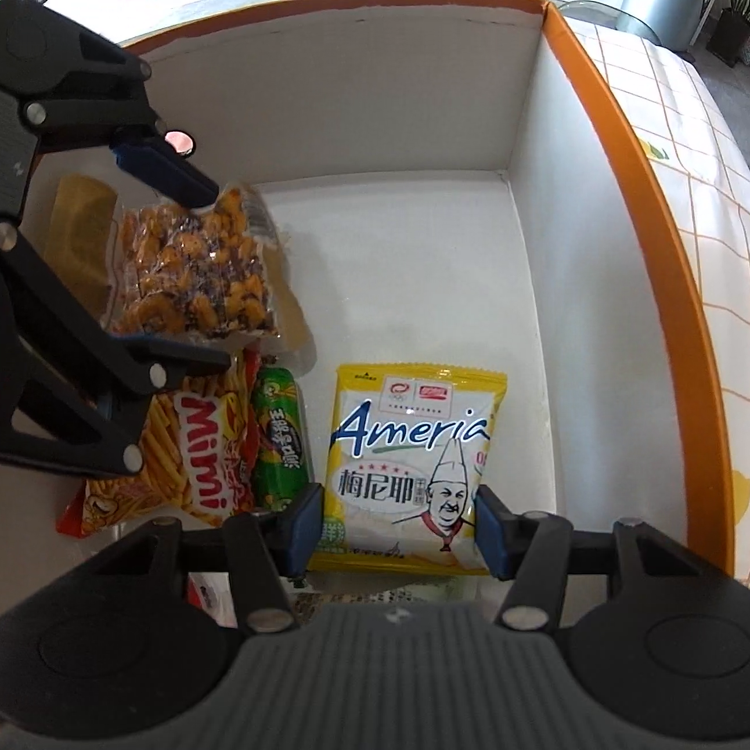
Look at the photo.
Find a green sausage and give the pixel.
<281, 440>
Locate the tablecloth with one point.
<713, 231>
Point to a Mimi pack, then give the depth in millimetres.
<195, 458>, 150 mm
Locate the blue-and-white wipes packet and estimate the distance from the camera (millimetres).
There isn't a blue-and-white wipes packet in this view.
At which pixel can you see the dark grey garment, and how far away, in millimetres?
The camera can't see the dark grey garment from here.
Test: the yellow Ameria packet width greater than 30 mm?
Yes.
